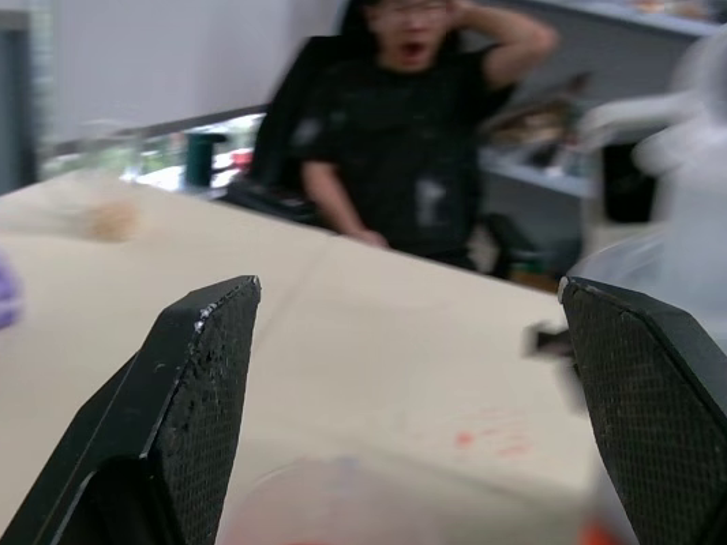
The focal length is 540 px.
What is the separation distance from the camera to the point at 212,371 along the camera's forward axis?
0.077 m

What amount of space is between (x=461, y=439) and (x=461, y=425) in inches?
0.58

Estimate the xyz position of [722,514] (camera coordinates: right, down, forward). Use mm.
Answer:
(41, 28, 62)

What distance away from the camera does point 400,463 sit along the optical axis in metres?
0.394

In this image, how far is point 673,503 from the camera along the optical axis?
6.9 centimetres

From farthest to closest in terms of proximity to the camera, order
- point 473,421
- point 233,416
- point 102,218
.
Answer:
point 102,218, point 473,421, point 233,416

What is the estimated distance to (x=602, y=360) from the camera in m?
0.090

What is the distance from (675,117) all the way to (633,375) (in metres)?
0.139

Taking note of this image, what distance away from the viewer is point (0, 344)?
0.415 meters

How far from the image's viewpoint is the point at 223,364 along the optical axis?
83mm

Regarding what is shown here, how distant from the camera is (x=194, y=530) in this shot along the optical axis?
6.9 centimetres

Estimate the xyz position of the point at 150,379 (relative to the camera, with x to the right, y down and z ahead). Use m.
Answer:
(-0.026, 0.013, 0.066)

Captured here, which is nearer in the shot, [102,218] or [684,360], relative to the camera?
[684,360]

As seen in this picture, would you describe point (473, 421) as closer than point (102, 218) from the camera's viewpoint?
Yes

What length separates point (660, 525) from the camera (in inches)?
2.84

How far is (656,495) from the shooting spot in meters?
0.073

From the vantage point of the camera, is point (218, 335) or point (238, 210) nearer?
point (218, 335)

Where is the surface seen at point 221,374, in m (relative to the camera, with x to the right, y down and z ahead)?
(-0.021, 0.015, 0.082)

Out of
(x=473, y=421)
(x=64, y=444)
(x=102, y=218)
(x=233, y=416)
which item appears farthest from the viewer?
(x=102, y=218)

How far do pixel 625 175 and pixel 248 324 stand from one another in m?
0.162

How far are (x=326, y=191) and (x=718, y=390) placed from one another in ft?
3.575
